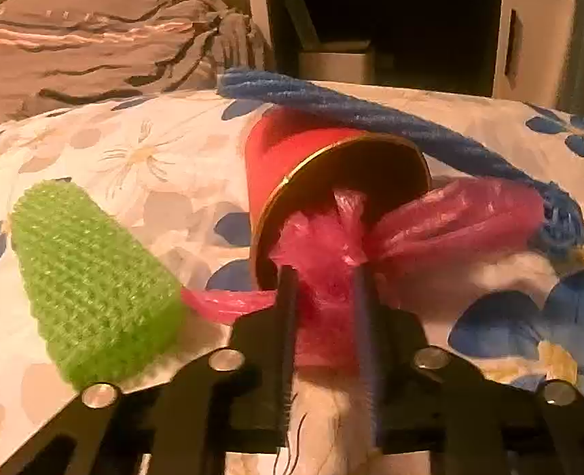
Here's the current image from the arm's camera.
Query: Need depth of the tipped red paper cup @ <307, 168> from the camera. Answer in centimetres. Round it. Don't use digits.
Result: fourteen centimetres
Query: Need depth of the point at <80, 85> from the camera. Answer in centimetres. Round it. Don't use digits.
Result: eighty-two centimetres
Query: Need depth of the point at <326, 161> from the camera. Answer in centimetres. Round it. Don't use digits.
Result: fourteen centimetres
Query: Need depth of the point at <563, 284> from the camera. Answer in centimetres. Round it. Don't use digits.
Result: fifteen centimetres
Query: Need depth of the point at <441, 19> from the camera. Answer in centimetres. Round it. Don't use digits.
Result: one hundred fifteen centimetres
